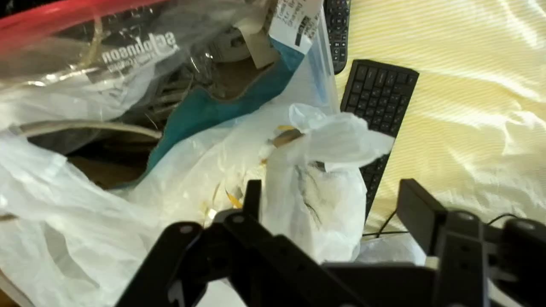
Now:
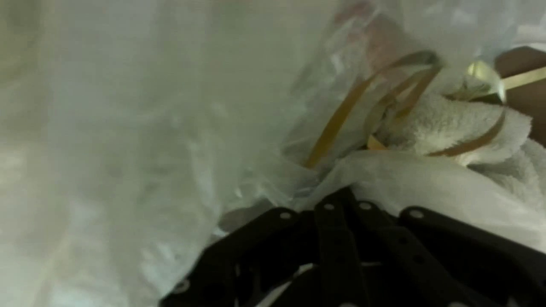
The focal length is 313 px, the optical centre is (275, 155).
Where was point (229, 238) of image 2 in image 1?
on the gripper
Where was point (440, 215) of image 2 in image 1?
on the gripper
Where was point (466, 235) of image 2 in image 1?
on the gripper
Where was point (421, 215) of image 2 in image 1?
on the gripper
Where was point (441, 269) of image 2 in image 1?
on the gripper
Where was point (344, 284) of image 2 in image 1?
on the gripper
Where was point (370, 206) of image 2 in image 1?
on the gripper
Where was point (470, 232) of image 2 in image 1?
on the gripper
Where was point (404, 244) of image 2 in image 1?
on the gripper
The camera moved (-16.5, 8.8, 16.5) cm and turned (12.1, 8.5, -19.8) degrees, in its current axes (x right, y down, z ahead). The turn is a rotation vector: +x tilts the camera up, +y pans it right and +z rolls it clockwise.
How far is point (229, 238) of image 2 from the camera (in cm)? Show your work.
In image 1: it moves with the camera, so can't triangulate
Depth by eye ≈ 10.6 cm
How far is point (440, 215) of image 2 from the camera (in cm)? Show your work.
In image 1: it moves with the camera, so can't triangulate
Depth by eye ≈ 12.0 cm
